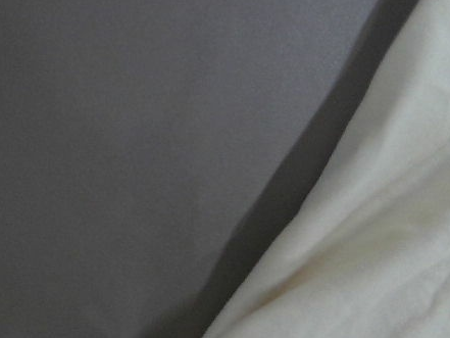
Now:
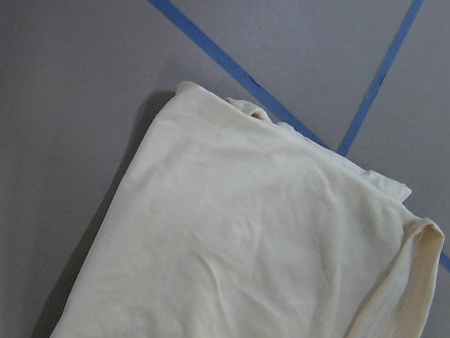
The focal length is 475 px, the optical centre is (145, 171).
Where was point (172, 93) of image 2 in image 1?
out of view
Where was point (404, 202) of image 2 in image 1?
out of view
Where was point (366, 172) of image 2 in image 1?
out of view
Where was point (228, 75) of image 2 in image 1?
out of view
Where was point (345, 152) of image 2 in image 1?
out of view
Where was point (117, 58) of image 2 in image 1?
out of view
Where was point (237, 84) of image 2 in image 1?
out of view
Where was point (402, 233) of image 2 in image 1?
out of view
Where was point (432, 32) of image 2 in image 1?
out of view
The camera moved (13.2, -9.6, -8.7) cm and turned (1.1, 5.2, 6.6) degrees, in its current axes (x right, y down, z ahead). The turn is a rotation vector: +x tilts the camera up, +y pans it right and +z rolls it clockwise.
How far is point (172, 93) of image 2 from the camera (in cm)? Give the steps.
In image 1: out of view, so can't triangulate
Depth: about 31.2 cm
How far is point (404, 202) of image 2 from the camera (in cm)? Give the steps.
In image 1: out of view, so can't triangulate
Depth: about 39.6 cm
